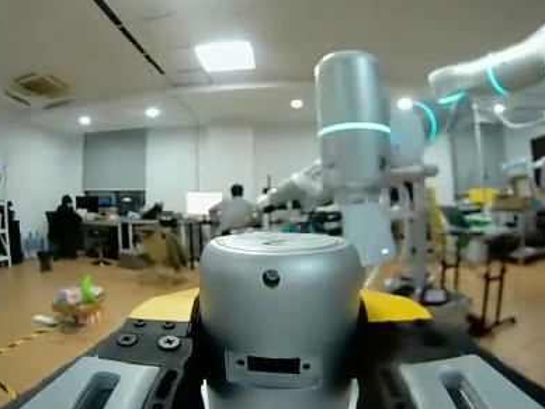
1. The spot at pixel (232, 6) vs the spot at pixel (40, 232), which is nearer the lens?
The spot at pixel (232, 6)
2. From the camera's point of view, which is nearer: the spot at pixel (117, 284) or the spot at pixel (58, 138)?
The spot at pixel (117, 284)
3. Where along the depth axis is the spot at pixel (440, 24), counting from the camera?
2.16 meters
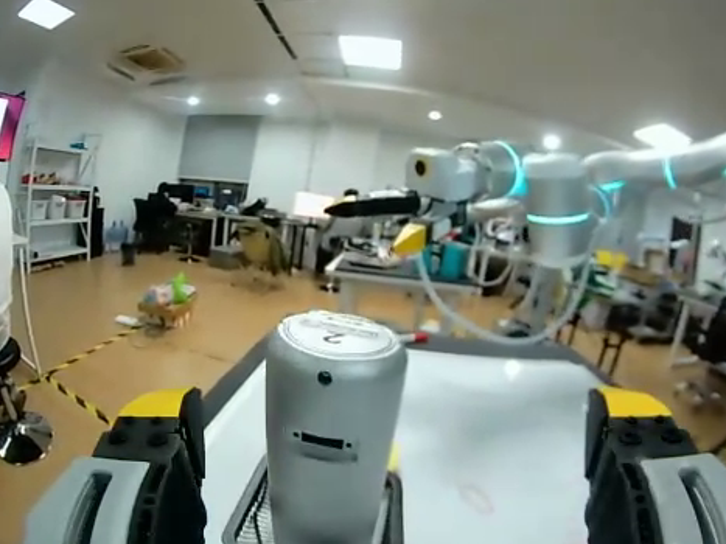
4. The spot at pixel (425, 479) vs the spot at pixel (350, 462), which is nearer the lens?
The spot at pixel (350, 462)
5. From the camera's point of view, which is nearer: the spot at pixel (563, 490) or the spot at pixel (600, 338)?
The spot at pixel (563, 490)
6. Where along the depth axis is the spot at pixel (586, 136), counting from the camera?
3.45 meters
